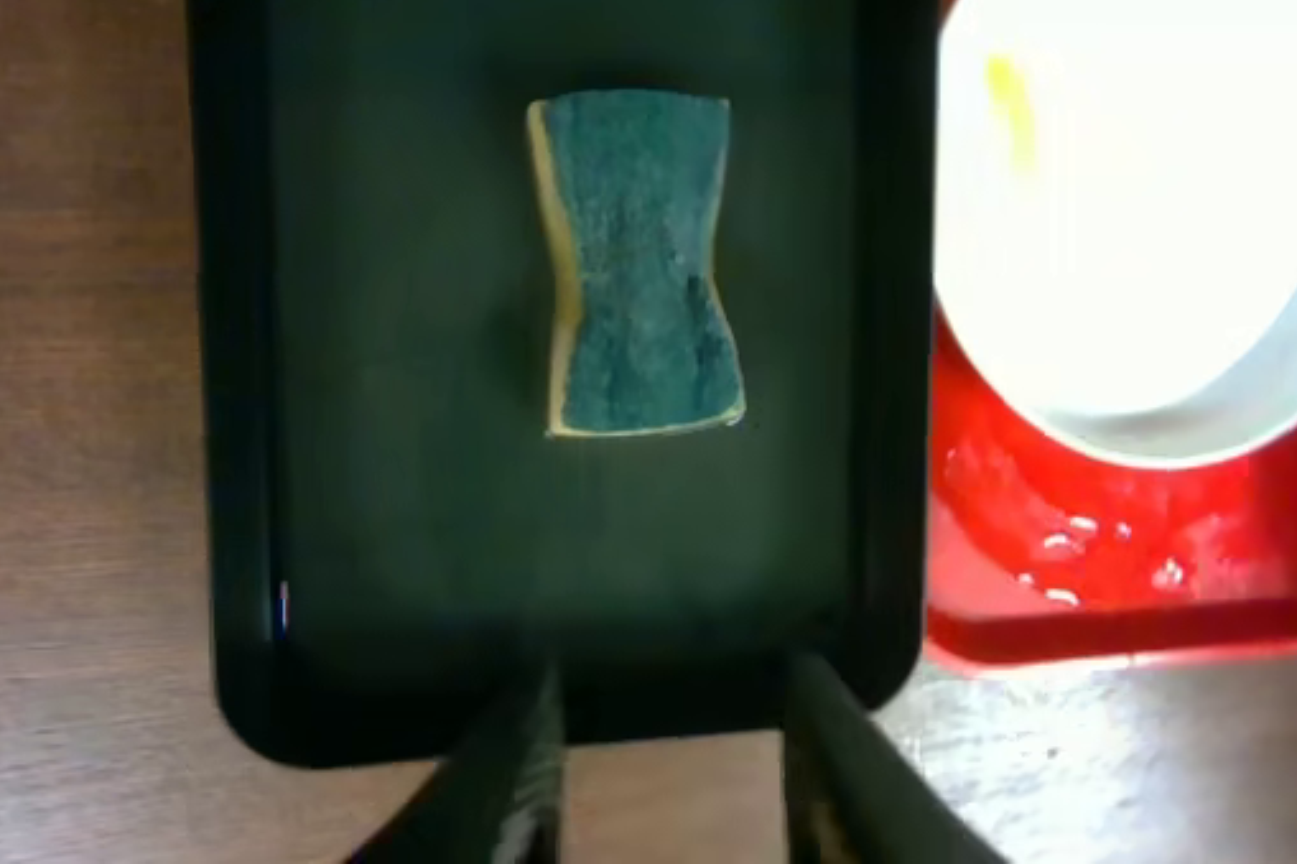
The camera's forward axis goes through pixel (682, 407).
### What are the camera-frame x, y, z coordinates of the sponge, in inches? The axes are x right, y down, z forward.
(-0.5, -2.7, 8.6)

